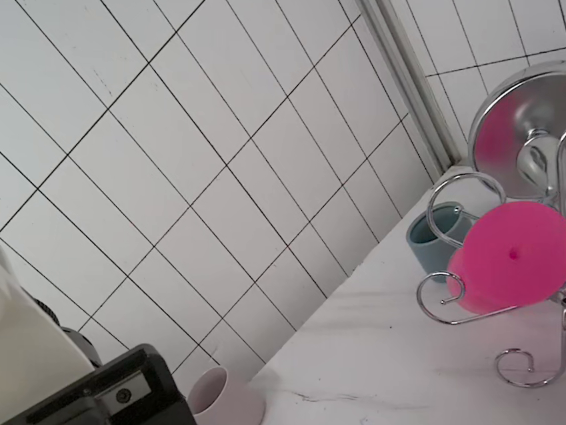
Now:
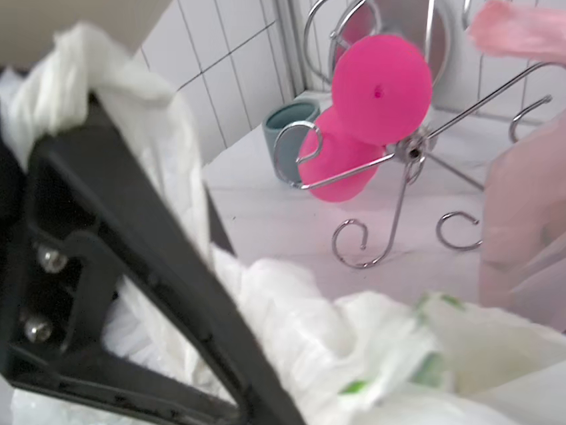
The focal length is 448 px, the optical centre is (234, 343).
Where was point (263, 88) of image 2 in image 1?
[406, 174]
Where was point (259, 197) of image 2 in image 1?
[414, 301]
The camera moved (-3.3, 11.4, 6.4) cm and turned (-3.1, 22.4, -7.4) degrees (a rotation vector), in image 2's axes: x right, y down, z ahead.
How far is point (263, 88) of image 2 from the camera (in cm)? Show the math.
Same point in image 1: (406, 174)
Lens distortion: small, but non-square pixels can throw off triangulation
Depth ≈ 79.6 cm
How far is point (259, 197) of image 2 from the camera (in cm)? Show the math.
Same point in image 1: (414, 301)
Lens distortion: small, but non-square pixels can throw off triangulation
Depth ≈ 62.8 cm
